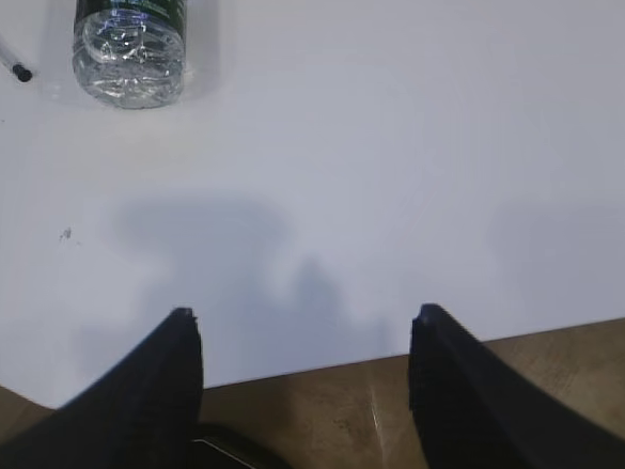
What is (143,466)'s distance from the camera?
81mm

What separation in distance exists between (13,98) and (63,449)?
12.73 inches

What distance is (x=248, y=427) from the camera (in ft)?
3.543

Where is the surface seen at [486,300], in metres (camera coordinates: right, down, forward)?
(0.097, 0.037, 0.297)

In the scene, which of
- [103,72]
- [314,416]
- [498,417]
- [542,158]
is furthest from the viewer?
[314,416]

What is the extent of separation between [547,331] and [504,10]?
0.677ft

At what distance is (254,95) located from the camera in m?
0.328

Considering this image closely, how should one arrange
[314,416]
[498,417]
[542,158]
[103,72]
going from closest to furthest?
[498,417] → [103,72] → [542,158] → [314,416]

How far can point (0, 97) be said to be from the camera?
327 mm

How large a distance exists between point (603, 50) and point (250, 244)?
25.5 cm

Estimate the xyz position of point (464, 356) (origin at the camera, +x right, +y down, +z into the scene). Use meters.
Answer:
(0.027, 0.021, 0.094)

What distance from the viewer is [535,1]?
344mm

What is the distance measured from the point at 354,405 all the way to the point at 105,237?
34.79 inches

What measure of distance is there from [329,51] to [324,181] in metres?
0.089

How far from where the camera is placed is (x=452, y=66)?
332 mm

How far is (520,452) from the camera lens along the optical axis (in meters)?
0.068

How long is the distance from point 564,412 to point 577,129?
0.946 ft

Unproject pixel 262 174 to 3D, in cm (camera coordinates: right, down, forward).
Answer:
(-3.0, -3.6, 31.5)

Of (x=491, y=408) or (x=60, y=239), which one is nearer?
(x=491, y=408)

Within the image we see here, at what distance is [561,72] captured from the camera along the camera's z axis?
1.086 feet

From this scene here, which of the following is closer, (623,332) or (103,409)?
(103,409)

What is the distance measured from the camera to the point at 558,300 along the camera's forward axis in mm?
297

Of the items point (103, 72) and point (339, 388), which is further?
point (339, 388)
